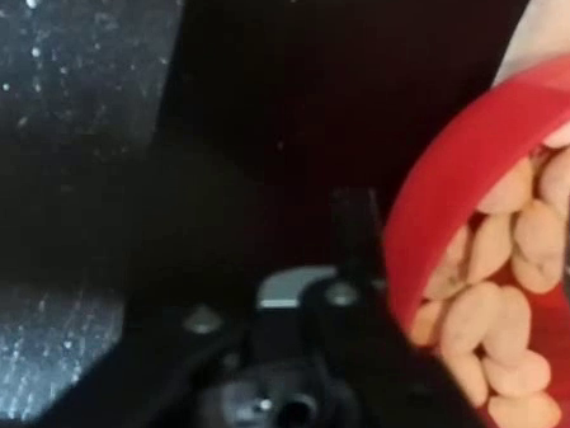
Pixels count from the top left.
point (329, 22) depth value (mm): 179
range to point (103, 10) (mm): 166
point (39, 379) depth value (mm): 194
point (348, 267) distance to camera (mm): 138
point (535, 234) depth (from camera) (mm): 201
